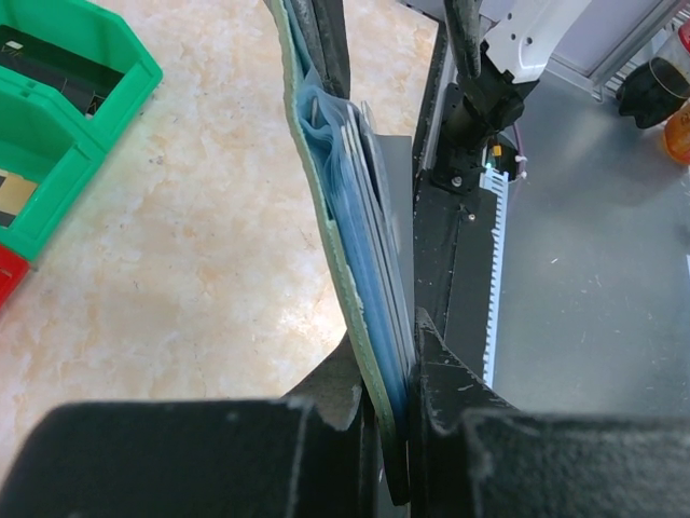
<question>i need the depth for point (667, 329)
Measure in meters.</question>
<answer>0.615 m</answer>
<question>Which one is deeper in the image, point (152, 114) or point (618, 267)?</question>
<answer>point (618, 267)</answer>
<question>Estimate how far from the lens point (145, 258) is. Measure in meters.</question>
<answer>0.459 m</answer>
<question>Which one is farther, camera-wise: point (346, 378) or point (521, 281)?</question>
<answer>point (521, 281)</answer>
<question>How much distance separates the camera from point (346, 111)? Measure in meters.</question>
<answer>0.089 m</answer>
<question>Compute the norm of the vector from point (521, 281) to point (346, 378). Measure in meters.</question>
<answer>0.529 m</answer>
<question>Point (346, 111) to point (145, 258), how far? Measure in meters.</question>
<answer>0.416 m</answer>
